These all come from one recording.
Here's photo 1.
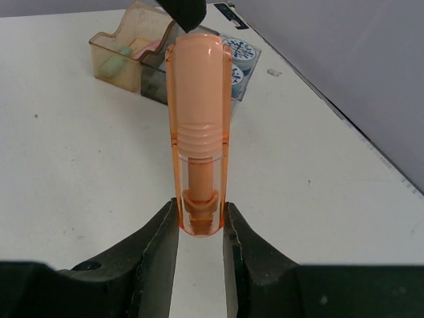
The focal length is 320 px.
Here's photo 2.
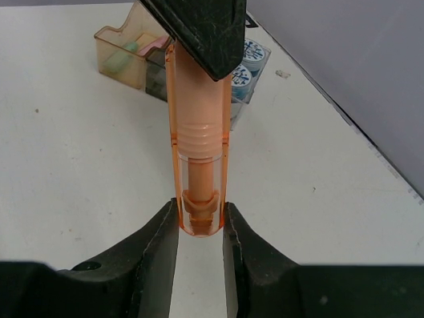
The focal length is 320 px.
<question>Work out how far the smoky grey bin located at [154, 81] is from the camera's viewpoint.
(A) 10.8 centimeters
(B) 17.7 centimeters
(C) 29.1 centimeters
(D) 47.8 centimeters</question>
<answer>(D)</answer>
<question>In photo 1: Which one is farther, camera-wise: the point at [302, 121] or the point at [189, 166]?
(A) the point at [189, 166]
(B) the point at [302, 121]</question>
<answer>(B)</answer>
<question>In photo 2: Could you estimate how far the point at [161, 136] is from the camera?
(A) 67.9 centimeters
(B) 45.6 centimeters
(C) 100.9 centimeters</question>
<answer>(B)</answer>
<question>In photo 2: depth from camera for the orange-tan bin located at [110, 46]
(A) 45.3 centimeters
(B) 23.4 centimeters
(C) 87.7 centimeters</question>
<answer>(A)</answer>
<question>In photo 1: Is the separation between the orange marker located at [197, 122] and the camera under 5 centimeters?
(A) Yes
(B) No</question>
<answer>(B)</answer>
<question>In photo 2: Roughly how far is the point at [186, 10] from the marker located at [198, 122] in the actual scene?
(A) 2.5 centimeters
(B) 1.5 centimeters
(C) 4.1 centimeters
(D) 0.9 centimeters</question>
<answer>(C)</answer>
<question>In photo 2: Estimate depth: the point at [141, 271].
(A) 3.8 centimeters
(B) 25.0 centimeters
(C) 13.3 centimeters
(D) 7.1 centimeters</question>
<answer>(D)</answer>
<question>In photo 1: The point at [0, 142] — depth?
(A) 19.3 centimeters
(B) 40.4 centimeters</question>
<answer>(B)</answer>
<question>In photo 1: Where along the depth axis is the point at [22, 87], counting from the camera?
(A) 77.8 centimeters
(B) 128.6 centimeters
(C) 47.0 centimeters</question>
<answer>(C)</answer>
